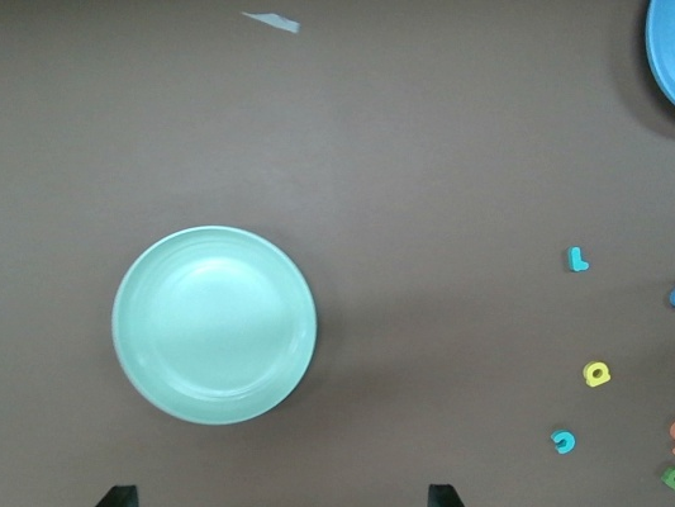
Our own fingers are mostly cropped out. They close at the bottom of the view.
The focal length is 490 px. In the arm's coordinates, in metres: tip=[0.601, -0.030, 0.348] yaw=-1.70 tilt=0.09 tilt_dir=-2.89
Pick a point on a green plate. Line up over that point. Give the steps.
Green plate: pixel (213, 325)
Where the gripper would land: (294, 316)
Offset right in the image ≈ -0.082 m
Offset up in the image ≈ -0.007 m
Image right, in the arm's axes = (cos(yaw), sin(yaw)) = (cos(-1.70), sin(-1.70)) = (-0.129, -0.992)
Image up, in the arm's axes = (-sin(yaw), cos(yaw)) = (0.992, -0.129)
Move = offset right * image right + offset up * image up = -0.082 * (-0.129, -0.992) + (-0.007) * (0.992, -0.129) = (0.004, 0.082) m
New position = tip + move = (0.601, -0.030) + (0.004, 0.082) = (0.605, 0.052) m
Distance to move = sqrt(0.004^2 + 0.082^2) = 0.082 m
Lined up before moving (within 0.02 m)? 0.082 >= 0.02, so no
